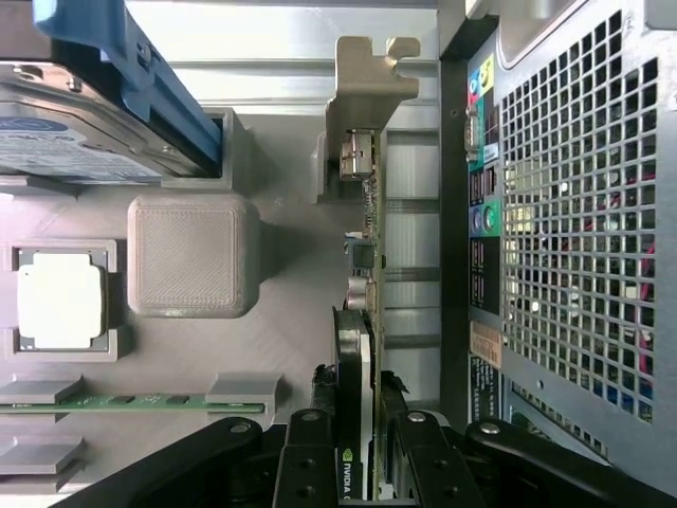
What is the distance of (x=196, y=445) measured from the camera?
0.298 ft

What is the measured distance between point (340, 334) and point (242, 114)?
0.485ft

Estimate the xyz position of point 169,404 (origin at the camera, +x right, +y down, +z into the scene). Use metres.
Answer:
(-0.087, 0.076, 0.215)

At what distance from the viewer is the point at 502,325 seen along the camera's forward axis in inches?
7.41

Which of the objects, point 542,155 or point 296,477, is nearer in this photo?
point 296,477

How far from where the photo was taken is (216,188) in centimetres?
19.7

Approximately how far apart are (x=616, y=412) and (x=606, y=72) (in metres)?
0.10

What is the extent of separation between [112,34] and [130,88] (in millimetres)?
17

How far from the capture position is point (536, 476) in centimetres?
8.7

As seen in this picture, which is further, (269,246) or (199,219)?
(269,246)

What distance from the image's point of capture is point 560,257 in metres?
0.14

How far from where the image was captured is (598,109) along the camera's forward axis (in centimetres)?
12.3

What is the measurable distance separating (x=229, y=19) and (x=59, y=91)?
17.3 centimetres

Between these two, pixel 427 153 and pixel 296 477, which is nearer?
pixel 296 477

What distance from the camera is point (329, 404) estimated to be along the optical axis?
124 mm

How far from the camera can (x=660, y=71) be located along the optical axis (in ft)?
0.33

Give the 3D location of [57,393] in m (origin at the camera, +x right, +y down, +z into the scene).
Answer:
(-0.141, 0.068, 0.208)
